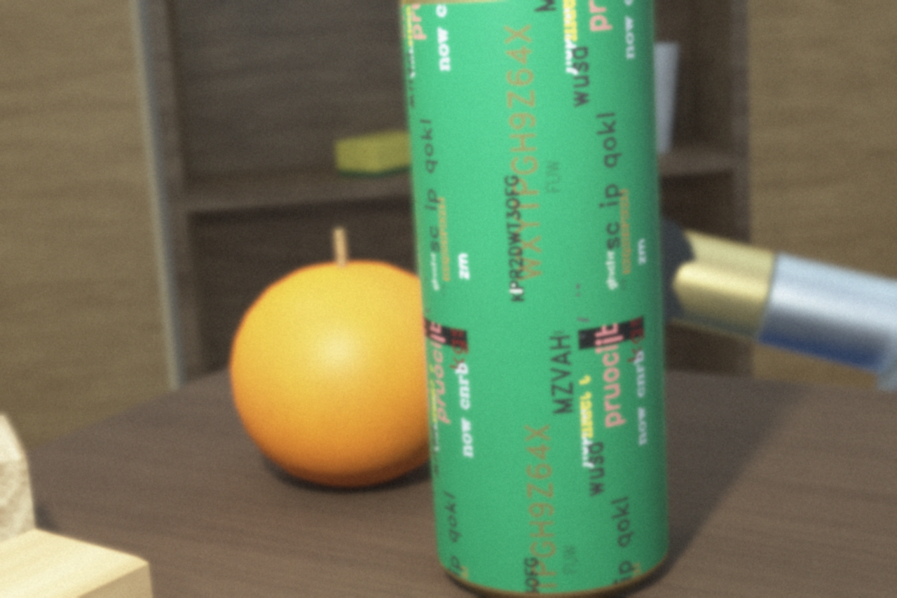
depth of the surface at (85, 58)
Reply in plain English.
Around 250.5 cm.
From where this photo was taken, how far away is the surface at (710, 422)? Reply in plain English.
About 43.2 cm.
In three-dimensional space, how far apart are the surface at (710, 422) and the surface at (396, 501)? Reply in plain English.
Around 10.5 cm, point to point.
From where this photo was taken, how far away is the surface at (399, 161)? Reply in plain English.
I'd estimate 152.4 cm.
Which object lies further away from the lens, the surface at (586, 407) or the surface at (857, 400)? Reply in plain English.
The surface at (857, 400).
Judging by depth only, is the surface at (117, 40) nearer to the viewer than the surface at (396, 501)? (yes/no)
no
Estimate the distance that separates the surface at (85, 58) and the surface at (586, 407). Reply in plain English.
Approximately 233.9 cm.
